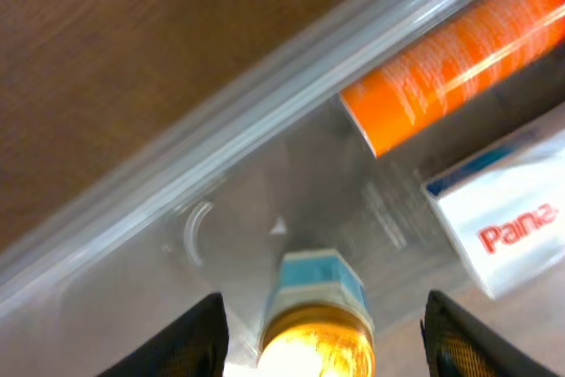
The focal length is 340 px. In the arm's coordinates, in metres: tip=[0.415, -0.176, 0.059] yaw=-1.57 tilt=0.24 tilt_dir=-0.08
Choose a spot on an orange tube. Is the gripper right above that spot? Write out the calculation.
Orange tube: at (468, 56)
Spot straight below the gripper: (323, 231)
Error right in the picture: about 0.049 m
Error up in the picture: about 0.073 m
Picture right, in the arm's axes = (cos(yaw), sin(yaw)) = (cos(-1.57), sin(-1.57)) = (0.001, -1.000)
Picture up, in the arm's axes = (-sin(yaw), cos(yaw)) = (1.000, 0.001)
Move = error right * picture right + error up * picture up = 0.049 * (0.001, -1.000) + 0.073 * (1.000, 0.001) = (0.073, -0.049) m
Goal = tip + move = (0.415, -0.176) + (0.073, -0.049) = (0.488, -0.225) m
Length of the move = sqrt(0.073^2 + (-0.049)^2) = 0.088 m
Lined up (within 0.02 m)? 0.088 >= 0.02, so no
